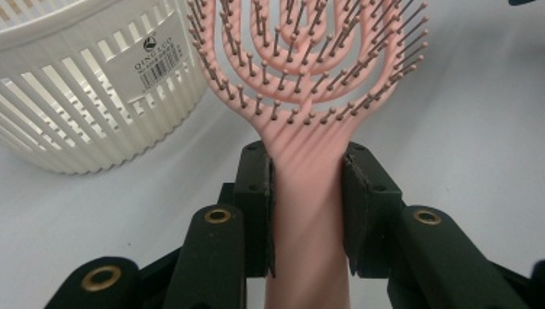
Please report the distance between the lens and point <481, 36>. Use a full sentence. Measured from the camera, point <481, 36> is 259 millimeters away.
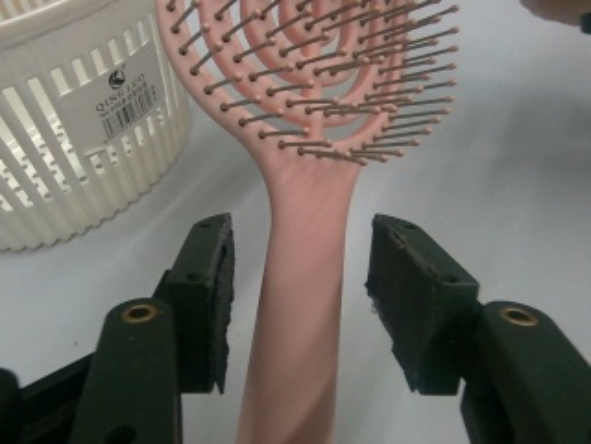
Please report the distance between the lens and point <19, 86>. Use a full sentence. Measured from the camera, point <19, 86> is 124 millimeters away.
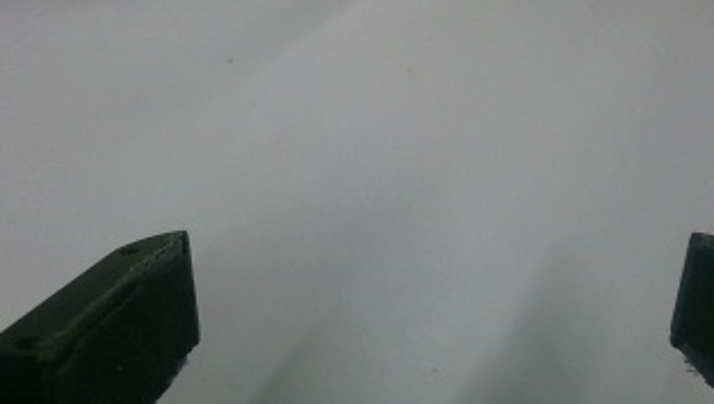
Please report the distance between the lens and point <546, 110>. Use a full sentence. Measured from the camera, point <546, 110> is 179 millimeters away.
